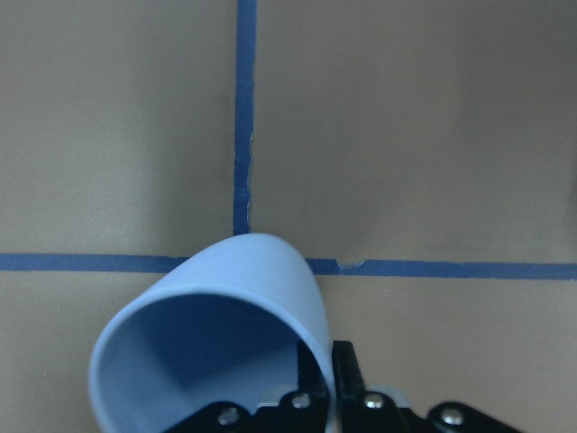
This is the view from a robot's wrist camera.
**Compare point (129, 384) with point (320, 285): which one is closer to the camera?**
That would be point (129, 384).

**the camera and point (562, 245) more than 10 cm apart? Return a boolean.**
true

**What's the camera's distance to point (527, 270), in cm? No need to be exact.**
It's roughly 24 cm from the lens.

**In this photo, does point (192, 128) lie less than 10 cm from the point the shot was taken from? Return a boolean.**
false

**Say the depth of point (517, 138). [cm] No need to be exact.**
It's roughly 23 cm from the lens.

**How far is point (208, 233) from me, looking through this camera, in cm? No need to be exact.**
About 23 cm.

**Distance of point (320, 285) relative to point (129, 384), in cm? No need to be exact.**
The distance is about 12 cm.

